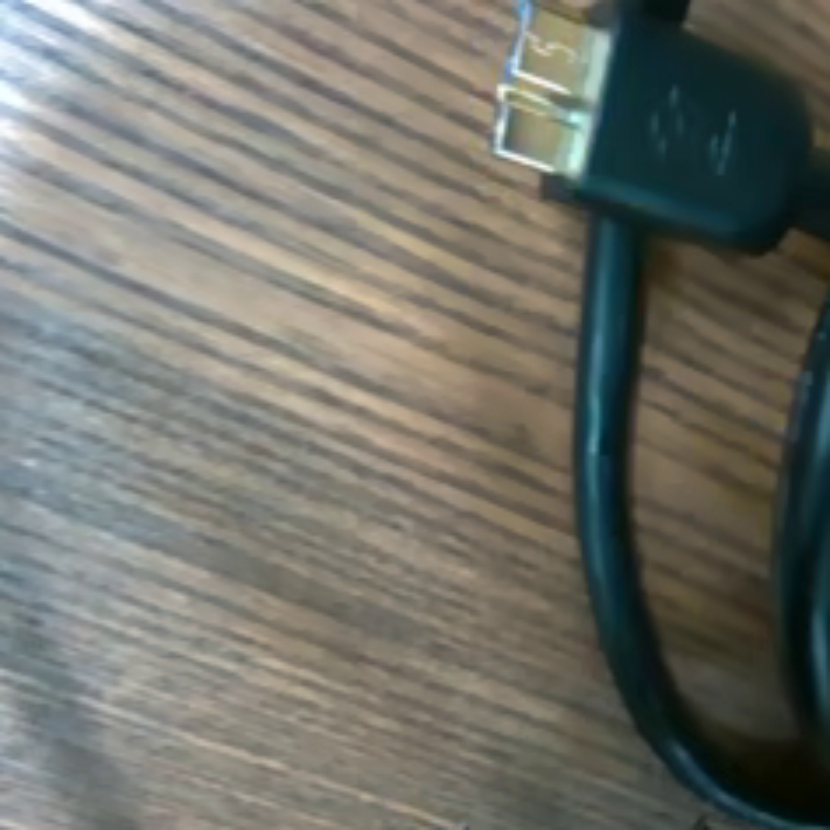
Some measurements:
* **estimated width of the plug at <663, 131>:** 16 millimeters
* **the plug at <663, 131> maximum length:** 28 millimeters
